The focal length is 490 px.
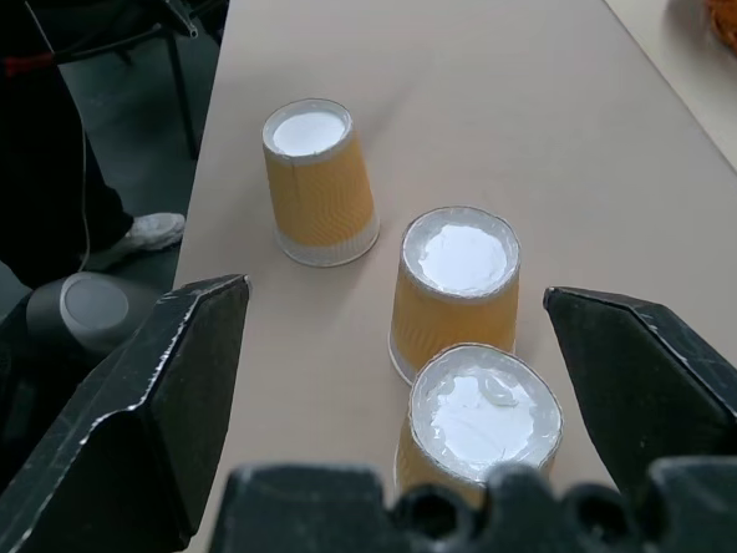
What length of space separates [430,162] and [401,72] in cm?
12.5

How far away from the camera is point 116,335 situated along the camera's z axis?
0.443m

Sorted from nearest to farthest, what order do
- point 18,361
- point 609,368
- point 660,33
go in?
point 609,368 → point 18,361 → point 660,33

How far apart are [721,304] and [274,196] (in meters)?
0.269

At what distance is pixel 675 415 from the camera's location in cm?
6.6

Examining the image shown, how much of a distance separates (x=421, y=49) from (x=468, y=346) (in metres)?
0.373

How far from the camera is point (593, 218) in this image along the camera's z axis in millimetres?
330

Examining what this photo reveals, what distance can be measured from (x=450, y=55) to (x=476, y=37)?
0.041 meters

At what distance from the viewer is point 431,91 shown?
426 millimetres

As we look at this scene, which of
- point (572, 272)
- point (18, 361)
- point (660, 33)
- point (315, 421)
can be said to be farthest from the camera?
point (660, 33)

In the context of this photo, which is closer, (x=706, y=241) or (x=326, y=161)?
(x=326, y=161)

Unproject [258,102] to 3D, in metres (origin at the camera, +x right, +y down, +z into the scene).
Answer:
(-0.097, -0.153, 0.428)

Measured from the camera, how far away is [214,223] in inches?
13.66

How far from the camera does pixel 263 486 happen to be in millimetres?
49

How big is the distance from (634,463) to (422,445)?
0.330 ft

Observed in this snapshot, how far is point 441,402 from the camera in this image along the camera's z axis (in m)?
0.179

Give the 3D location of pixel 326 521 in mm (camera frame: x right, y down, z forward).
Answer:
(-4, 23, 46)

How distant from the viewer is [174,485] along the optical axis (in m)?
0.064

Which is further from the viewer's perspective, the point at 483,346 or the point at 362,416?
the point at 362,416

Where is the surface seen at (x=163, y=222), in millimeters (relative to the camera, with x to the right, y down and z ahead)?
(-543, -144, 1292)

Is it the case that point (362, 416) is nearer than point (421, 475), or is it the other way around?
point (421, 475)

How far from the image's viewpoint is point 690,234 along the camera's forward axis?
12.48 inches
